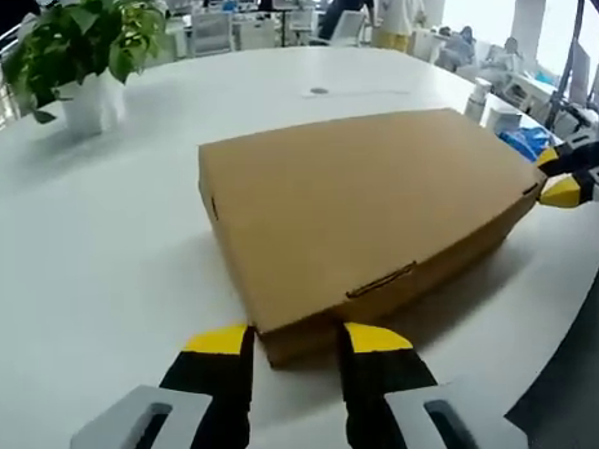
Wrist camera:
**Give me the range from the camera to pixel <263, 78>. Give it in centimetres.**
60.6 centimetres

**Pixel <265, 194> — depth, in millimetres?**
150 millimetres

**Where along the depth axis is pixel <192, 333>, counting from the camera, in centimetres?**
18.4 centimetres

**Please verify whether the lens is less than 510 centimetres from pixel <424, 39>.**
yes

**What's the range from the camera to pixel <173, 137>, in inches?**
15.4 inches

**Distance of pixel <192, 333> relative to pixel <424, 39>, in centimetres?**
476.9 centimetres

